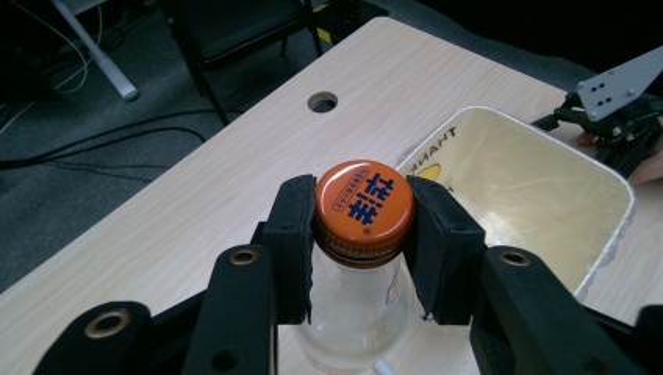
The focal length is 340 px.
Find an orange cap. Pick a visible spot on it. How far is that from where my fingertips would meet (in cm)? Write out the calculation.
Where the fingertips would meet: at (362, 207), depth ≈ 11.2 cm
Orange cap: at (365, 197), depth ≈ 9.2 cm
Ahead = object depth - fingertip depth = 9.2 - 11.2 = -2.0 cm
Right of the fingertips ≈ -0.1 cm
Down from the fingertips ≈ -0.4 cm
Distance = √(ahead² + right² + down²) = √((-2.0)² + (-0.1)² + (-0.4)²) = 2.0 cm
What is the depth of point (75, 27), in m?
1.536
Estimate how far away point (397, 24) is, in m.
0.644
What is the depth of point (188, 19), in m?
1.106
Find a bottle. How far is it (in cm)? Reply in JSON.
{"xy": [361, 291], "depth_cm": 10.8}
